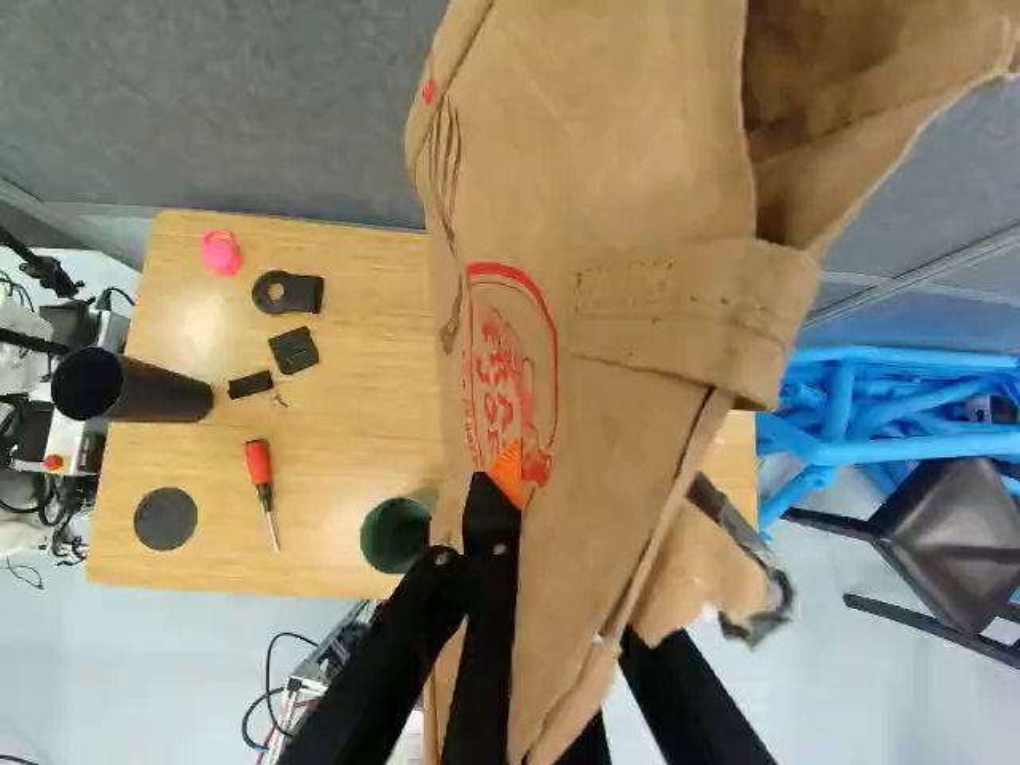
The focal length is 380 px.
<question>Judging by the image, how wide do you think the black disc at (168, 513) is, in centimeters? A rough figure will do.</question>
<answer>10 centimeters</answer>
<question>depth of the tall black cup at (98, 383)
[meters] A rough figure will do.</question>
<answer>0.48 meters</answer>
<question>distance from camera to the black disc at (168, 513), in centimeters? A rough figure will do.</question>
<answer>58 centimeters</answer>
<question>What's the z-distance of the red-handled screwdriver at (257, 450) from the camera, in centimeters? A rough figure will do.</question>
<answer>58 centimeters</answer>
